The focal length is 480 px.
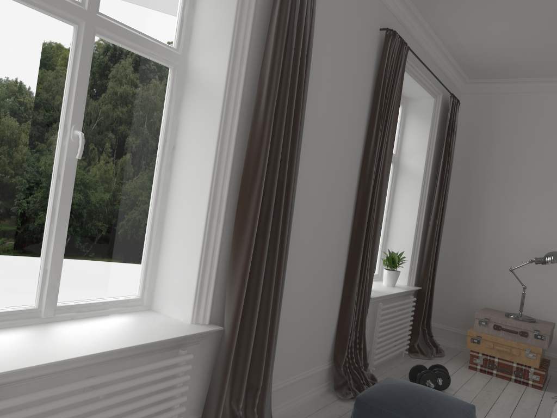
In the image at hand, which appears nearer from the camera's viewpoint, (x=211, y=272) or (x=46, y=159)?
(x=46, y=159)

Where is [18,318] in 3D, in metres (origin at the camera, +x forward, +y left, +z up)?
(1.93, 1.04, -0.44)

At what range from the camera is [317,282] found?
10.7 ft

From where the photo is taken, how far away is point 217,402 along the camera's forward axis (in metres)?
2.28

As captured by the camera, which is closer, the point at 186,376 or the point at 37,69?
the point at 37,69

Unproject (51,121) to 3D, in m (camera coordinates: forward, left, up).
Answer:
(1.96, 0.92, 0.35)

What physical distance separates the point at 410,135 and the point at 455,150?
0.87 meters

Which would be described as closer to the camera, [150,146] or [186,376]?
[186,376]

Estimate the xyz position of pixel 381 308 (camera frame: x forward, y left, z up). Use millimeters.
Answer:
(4042, -859, -832)

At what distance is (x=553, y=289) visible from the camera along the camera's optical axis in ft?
16.2

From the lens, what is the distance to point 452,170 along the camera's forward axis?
5592 millimetres

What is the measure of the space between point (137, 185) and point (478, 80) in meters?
4.45

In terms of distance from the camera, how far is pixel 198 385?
7.77ft

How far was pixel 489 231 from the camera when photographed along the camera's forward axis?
17.4ft

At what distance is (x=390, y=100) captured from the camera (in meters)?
3.68

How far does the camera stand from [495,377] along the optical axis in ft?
14.8

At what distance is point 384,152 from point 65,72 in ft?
8.02

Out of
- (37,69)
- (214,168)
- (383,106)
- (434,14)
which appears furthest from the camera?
(434,14)

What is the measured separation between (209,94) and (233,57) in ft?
0.69

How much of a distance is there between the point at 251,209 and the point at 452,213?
12.7ft

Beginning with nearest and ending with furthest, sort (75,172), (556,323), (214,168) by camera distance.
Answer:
(75,172), (214,168), (556,323)

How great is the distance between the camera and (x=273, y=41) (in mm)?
2384

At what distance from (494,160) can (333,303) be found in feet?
9.77
